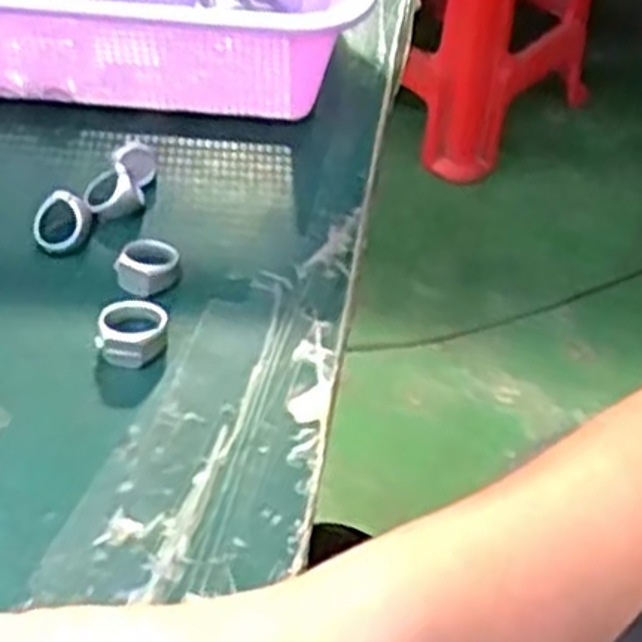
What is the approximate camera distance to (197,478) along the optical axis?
1.199 feet

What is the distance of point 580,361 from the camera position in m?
1.40

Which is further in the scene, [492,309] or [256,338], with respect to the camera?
[492,309]

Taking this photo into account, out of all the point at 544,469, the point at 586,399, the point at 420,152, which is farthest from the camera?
the point at 420,152

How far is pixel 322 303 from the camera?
0.42 meters

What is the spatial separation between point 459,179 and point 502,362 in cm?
39.6

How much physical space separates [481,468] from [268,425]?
3.067 feet

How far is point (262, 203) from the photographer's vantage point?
466 millimetres

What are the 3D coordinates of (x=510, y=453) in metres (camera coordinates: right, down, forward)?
(0.237, 0.165, 1.297)

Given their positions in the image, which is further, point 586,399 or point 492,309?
point 492,309

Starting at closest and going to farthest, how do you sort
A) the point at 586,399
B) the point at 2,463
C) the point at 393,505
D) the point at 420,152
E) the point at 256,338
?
the point at 2,463 < the point at 256,338 < the point at 393,505 < the point at 586,399 < the point at 420,152

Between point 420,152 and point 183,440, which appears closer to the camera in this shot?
point 183,440

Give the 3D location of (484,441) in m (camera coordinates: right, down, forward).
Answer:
(0.207, 0.152, 1.310)

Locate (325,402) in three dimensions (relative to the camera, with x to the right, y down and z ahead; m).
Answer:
(0.002, 0.031, 0.392)

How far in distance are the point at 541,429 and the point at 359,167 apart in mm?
888

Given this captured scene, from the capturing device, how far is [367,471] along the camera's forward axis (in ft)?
4.07

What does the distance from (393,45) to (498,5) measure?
97.7 centimetres

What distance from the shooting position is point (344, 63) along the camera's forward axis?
1.738ft

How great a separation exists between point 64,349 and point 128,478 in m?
0.07

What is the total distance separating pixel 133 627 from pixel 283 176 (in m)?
0.29

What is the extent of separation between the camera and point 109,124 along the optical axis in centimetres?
49.5

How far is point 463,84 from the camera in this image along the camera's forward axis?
62.02 inches

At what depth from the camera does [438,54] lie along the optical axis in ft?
5.17
